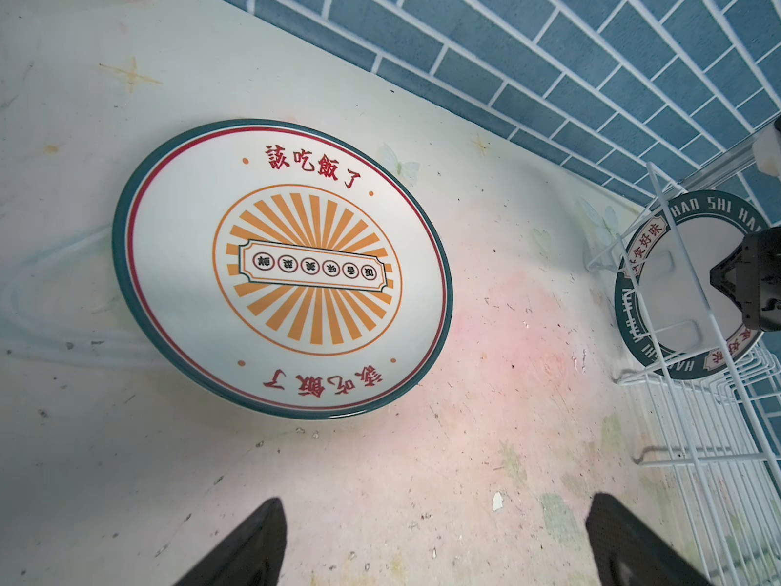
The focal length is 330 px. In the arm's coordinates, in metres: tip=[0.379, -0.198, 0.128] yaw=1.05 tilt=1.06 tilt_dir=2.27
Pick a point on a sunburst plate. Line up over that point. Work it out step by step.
Sunburst plate: at (284, 269)
Spot straight below the gripper: (320, 512)
Error right in the picture ≈ -0.046 m
Error up in the picture ≈ 0.135 m
Picture right, in the arm's axes = (cos(yaw), sin(yaw)) = (cos(1.05), sin(1.05)) = (0.498, 0.867)
Picture up, in the arm's axes = (-sin(yaw), cos(yaw)) = (-0.867, 0.498)
Move = error right * picture right + error up * picture up = -0.046 * (0.498, 0.867) + 0.135 * (-0.867, 0.498) = (-0.140, 0.027) m
New position = tip + move = (0.379, -0.198) + (-0.140, 0.027) = (0.239, -0.171) m
Distance to move = sqrt((-0.140)^2 + 0.027^2) = 0.143 m
Lined up before moving (within 0.02 m)? 0.143 >= 0.02, so no
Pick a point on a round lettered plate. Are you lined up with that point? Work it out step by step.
Round lettered plate: at (663, 299)
Spot straight below the gripper: (320, 512)
Error right in the picture ≈ 0.331 m
Error up in the picture ≈ 0.195 m
Picture right, in the arm's axes = (cos(yaw), sin(yaw)) = (cos(1.05), sin(1.05)) = (0.498, 0.867)
Picture up, in the arm's axes = (-sin(yaw), cos(yaw)) = (-0.867, 0.498)
Move = error right * picture right + error up * picture up = 0.331 * (0.498, 0.867) + 0.195 * (-0.867, 0.498) = (-0.004, 0.384) m
New position = tip + move = (0.379, -0.198) + (-0.004, 0.384) = (0.375, 0.186) m
Distance to move = sqrt((-0.004)^2 + 0.384^2) = 0.384 m
Lined up (within 0.02 m)? 0.384 >= 0.02, so no
